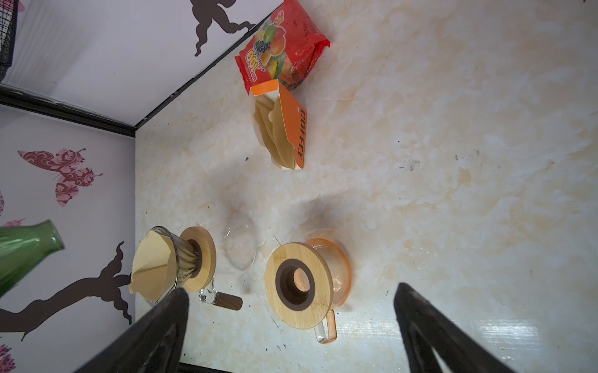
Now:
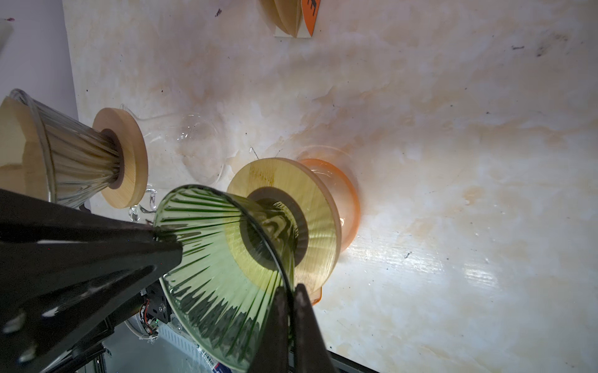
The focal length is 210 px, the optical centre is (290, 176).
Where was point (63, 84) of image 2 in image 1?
[126, 210]
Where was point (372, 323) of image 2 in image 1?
[380, 356]
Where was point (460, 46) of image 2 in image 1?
[377, 168]
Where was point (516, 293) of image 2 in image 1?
[453, 304]
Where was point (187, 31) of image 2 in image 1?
[227, 169]
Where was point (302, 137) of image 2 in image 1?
[306, 225]
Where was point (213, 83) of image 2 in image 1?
[245, 198]
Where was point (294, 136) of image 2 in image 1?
[301, 225]
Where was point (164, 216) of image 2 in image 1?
moved
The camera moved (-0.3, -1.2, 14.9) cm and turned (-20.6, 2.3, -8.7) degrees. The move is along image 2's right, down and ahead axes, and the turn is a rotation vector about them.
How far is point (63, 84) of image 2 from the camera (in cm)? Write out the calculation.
Match in image 1: (126, 210)
Lens distortion: small
Without the rotation = (126, 210) rotated by (20.6, -2.3, 8.7) degrees = (109, 106)
Disparity in x = 109 - 63 = 46 px
Pixels from centre = 109 - 290 = -181 px
Depth = (focal length · move right - pixels from centre · move ahead) / disparity = (210 · (-0.3) - (-181) · 14.9) / 46 = (-63 - (-2696.9)) / 46 = 2633.9 / 46 = 57.3 cm
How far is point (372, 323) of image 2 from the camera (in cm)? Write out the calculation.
Match in image 1: (380, 356)
Lens distortion: small, but non-square pixels can throw off triangulation
Estimated depth ≈ 22.7 cm
